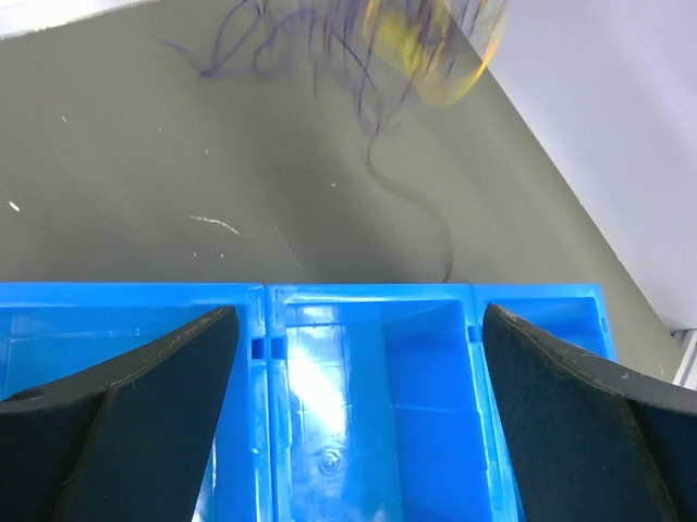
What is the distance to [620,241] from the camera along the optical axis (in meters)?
0.59

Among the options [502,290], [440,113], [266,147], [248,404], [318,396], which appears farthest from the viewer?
[440,113]

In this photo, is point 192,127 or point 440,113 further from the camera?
point 440,113

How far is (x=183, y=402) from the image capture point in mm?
105

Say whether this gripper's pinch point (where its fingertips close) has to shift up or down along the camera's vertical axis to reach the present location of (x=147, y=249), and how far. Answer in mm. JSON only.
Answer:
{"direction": "up", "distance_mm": 28}

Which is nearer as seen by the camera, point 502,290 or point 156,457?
point 156,457

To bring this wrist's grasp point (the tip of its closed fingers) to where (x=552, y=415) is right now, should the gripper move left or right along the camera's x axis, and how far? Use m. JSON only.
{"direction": "right", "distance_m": 0.043}

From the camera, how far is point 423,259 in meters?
0.44

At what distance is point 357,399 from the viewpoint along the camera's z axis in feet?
1.20

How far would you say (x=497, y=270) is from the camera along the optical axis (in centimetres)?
48.3

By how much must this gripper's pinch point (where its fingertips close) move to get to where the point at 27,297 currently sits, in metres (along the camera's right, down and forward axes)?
(-0.150, -0.003, 0.042)

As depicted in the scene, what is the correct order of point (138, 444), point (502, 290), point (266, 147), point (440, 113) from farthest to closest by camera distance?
1. point (440, 113)
2. point (266, 147)
3. point (502, 290)
4. point (138, 444)

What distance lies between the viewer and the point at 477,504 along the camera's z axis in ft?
0.93

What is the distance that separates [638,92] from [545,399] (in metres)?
0.55

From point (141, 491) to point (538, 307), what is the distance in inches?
13.73

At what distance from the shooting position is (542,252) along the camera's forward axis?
0.53 m

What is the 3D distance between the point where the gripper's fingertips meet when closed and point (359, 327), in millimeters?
235

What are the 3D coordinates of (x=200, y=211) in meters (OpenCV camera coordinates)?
(-0.126, -0.042, 0.350)

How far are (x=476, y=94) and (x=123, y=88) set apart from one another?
409 mm

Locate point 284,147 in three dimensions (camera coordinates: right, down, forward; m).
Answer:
(-0.065, -0.108, 0.401)

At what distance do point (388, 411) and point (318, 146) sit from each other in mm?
258

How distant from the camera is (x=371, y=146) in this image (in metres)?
0.45

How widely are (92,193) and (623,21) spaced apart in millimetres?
582

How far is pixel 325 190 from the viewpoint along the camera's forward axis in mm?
409

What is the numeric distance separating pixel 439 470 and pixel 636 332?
16.07 inches

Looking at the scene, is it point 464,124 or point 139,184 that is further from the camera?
point 464,124

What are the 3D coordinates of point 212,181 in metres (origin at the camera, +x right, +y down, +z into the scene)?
(-0.120, -0.069, 0.362)
